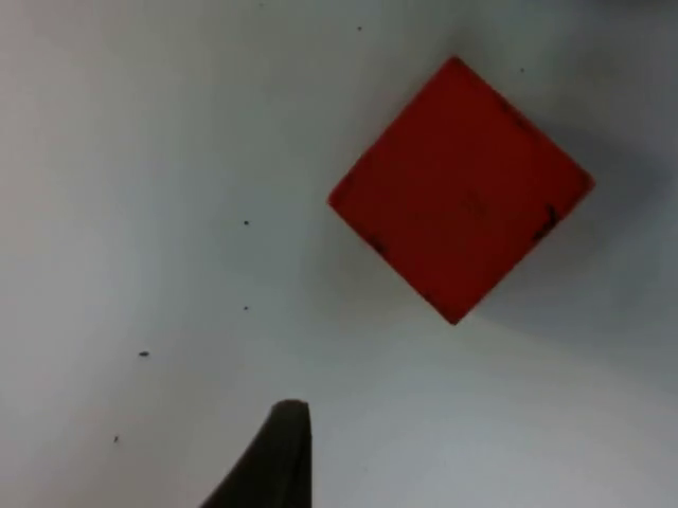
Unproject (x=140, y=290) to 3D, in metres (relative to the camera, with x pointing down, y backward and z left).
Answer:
(0.007, -0.242, 0.074)

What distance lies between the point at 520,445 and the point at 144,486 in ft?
0.448

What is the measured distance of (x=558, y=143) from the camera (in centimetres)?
20.5

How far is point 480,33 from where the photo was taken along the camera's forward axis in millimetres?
211

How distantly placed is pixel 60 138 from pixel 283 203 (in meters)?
0.094

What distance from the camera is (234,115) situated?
0.232 m

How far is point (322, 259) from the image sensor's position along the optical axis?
224 millimetres

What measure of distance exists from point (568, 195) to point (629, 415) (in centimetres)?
8.1

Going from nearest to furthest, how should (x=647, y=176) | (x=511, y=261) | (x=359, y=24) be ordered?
(x=511, y=261) < (x=647, y=176) < (x=359, y=24)

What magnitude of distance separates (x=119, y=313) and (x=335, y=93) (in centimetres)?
11.4

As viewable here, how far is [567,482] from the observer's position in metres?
0.204

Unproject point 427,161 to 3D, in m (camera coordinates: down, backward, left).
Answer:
(-0.029, -0.168, -0.023)

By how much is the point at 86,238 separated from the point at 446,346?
14.1 cm

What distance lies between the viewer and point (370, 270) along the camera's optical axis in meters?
0.220

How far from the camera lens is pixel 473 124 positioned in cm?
16.5

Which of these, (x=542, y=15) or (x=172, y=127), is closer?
(x=542, y=15)

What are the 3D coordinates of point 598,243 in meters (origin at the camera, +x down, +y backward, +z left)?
(-0.009, -0.202, -0.081)

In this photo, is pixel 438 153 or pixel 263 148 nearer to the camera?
pixel 438 153

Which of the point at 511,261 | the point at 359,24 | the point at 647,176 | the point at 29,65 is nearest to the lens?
the point at 511,261

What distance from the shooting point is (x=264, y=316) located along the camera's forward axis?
23.0 cm

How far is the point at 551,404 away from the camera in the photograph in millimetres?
205

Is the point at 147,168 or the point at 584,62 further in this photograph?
the point at 147,168

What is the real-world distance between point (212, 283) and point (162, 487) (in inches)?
3.07
